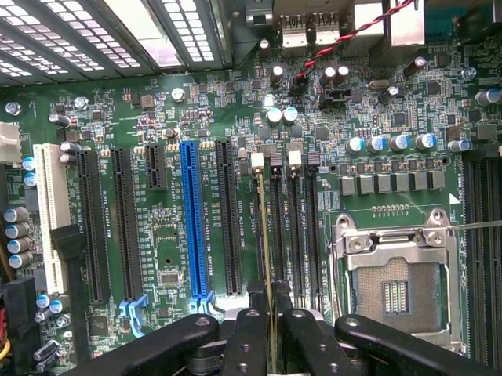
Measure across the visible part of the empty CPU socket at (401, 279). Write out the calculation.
Real size ≈ 6.5 cm
Endpoints: (349, 282), (456, 276)
Size in the image = √((456 - 349)² + (282 - 276)²) = 107 px
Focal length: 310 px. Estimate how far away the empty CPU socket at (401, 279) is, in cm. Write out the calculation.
Distance from the camera = focal length × real size / size in the image = 310 × 6.5 / 107 = 18.8 cm
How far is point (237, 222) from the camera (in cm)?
18.4
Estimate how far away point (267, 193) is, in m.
0.184
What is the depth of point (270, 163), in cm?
18.2
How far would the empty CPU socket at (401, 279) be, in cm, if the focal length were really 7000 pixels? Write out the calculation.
Distance from the camera = focal length × real size / size in the image = 7000 × 6.5 / 107 = 425.2 cm
